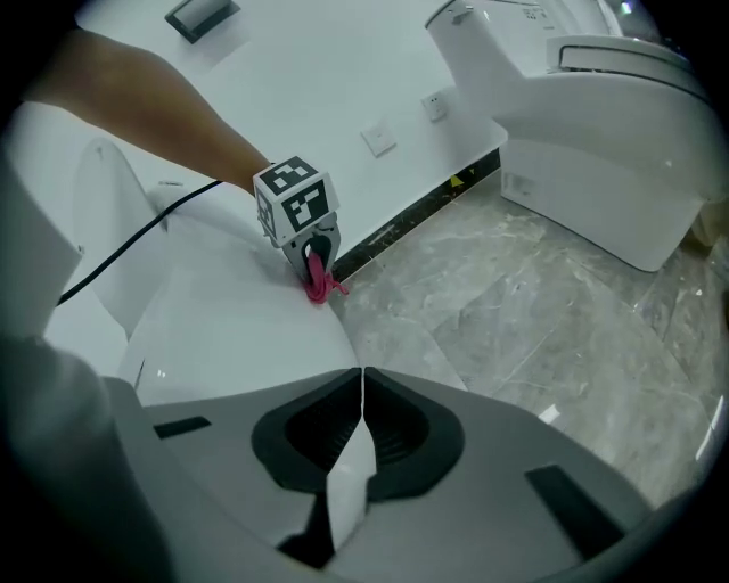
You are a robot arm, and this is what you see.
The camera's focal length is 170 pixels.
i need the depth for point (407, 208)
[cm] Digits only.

60.4

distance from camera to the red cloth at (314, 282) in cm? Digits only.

28.7

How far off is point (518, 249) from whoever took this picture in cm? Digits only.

36.9

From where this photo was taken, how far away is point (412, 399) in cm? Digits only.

6.7

